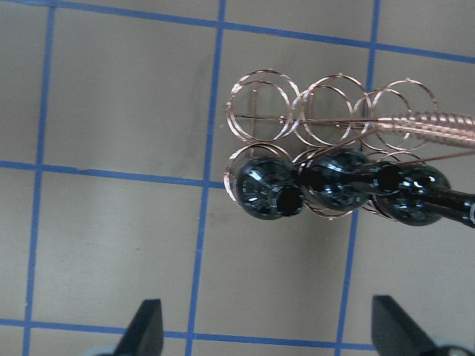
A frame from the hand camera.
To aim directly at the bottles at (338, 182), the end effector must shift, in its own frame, up.
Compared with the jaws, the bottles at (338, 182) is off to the right.
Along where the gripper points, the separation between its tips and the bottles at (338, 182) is 20.0 centimetres.
